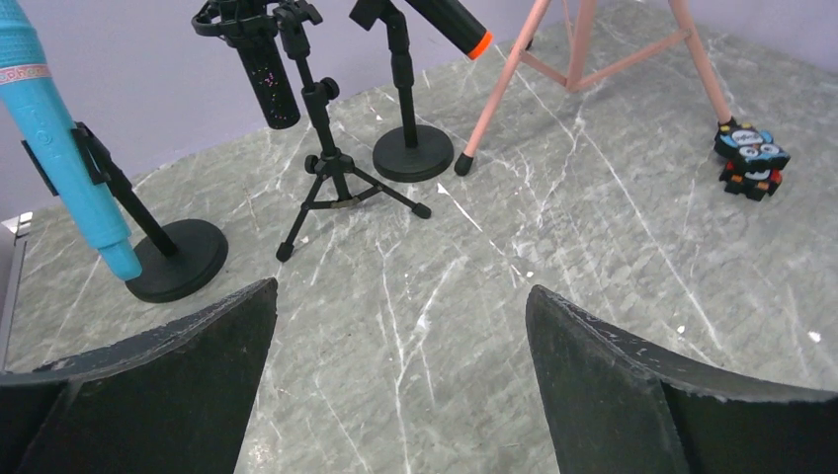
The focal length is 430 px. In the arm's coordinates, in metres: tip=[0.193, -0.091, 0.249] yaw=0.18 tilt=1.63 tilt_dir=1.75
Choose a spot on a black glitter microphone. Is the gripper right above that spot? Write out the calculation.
Black glitter microphone: at (245, 27)
Spot straight below the gripper: below the picture
Error right in the picture: about -0.156 m
Error up in the picture: about 0.307 m
Picture right, in the arm's axes = (cos(yaw), sin(yaw)) = (cos(0.18), sin(0.18)) = (0.984, 0.179)
Picture up, in the arm's axes = (-sin(yaw), cos(yaw)) = (-0.179, 0.984)
Move = error right * picture right + error up * picture up = -0.156 * (0.984, 0.179) + 0.307 * (-0.179, 0.984) = (-0.208, 0.274) m
New position = tip + move = (0.193, -0.091) + (-0.208, 0.274) = (-0.015, 0.183) m
Length of the move = sqrt((-0.208)^2 + 0.274^2) = 0.344 m
Lined up (within 0.02 m)? 0.344 >= 0.02, so no
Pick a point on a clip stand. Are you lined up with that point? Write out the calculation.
Clip stand: at (182, 249)
Spot straight below the gripper: below the picture
Error right in the picture: about -0.294 m
Error up in the picture: about 0.232 m
Picture right, in the arm's axes = (cos(yaw), sin(yaw)) = (cos(0.18), sin(0.18)) = (0.984, 0.179)
Picture up, in the arm's axes = (-sin(yaw), cos(yaw)) = (-0.179, 0.984)
Move = error right * picture right + error up * picture up = -0.294 * (0.984, 0.179) + 0.232 * (-0.179, 0.984) = (-0.331, 0.176) m
New position = tip + move = (0.193, -0.091) + (-0.331, 0.176) = (-0.138, 0.085) m
Length of the move = sqrt((-0.331)^2 + 0.176^2) = 0.375 m
Lined up (within 0.02 m)? 0.375 >= 0.02, so no
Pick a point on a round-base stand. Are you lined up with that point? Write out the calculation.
Round-base stand: at (176, 276)
Spot straight below the gripper: below the picture
Error right in the picture: about -0.287 m
Error up in the picture: about 0.194 m
Picture right, in the arm's axes = (cos(yaw), sin(yaw)) = (cos(0.18), sin(0.18)) = (0.984, 0.179)
Picture up, in the arm's axes = (-sin(yaw), cos(yaw)) = (-0.179, 0.984)
Move = error right * picture right + error up * picture up = -0.287 * (0.984, 0.179) + 0.194 * (-0.179, 0.984) = (-0.317, 0.140) m
New position = tip + move = (0.193, -0.091) + (-0.317, 0.140) = (-0.124, 0.049) m
Length of the move = sqrt((-0.317)^2 + 0.140^2) = 0.347 m
Lined up (within 0.02 m)? 0.347 >= 0.02, so no
